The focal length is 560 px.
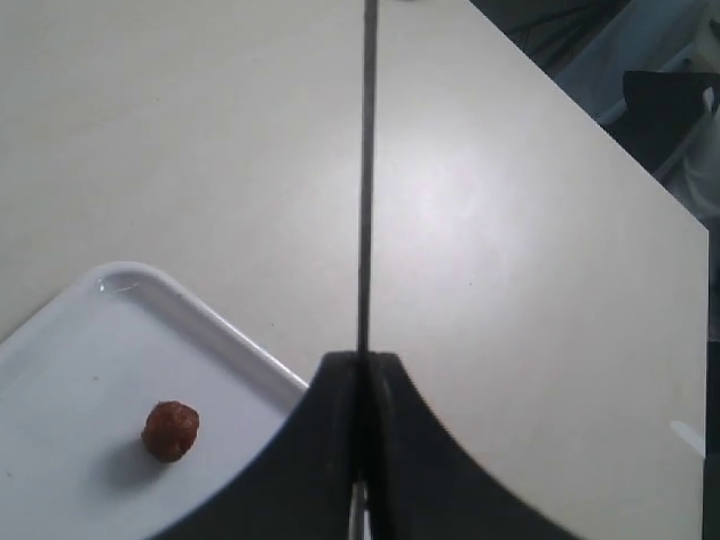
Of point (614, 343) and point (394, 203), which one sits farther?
point (614, 343)

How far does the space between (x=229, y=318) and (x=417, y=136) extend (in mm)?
285

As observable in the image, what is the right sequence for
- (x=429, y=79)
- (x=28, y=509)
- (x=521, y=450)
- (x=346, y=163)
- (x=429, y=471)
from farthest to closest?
1. (x=429, y=79)
2. (x=346, y=163)
3. (x=521, y=450)
4. (x=28, y=509)
5. (x=429, y=471)

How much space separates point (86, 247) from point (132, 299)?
1.52 inches

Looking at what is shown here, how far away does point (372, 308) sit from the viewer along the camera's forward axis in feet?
1.315

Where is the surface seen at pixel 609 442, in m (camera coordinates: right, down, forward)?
(0.201, 0.138, 0.466)

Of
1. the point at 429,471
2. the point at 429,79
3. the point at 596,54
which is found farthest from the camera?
the point at 596,54

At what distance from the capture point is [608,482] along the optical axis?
442mm

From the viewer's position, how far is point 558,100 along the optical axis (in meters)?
0.756

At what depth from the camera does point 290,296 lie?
367mm

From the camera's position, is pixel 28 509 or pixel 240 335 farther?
pixel 240 335

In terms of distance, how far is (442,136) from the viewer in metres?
0.560

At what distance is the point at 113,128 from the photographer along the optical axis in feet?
1.174

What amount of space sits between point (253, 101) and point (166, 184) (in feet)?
0.393

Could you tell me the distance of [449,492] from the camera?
70 millimetres

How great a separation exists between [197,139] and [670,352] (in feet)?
1.649

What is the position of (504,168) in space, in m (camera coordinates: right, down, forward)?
(0.152, -0.107, 0.591)

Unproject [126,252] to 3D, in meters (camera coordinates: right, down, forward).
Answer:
(-0.133, -0.010, 0.323)

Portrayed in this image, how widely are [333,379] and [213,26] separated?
1.421ft

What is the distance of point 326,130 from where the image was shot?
46.9 centimetres

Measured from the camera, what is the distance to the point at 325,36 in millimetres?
535

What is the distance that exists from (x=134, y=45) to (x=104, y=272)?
19.3 centimetres

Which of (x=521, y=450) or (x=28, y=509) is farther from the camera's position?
(x=521, y=450)
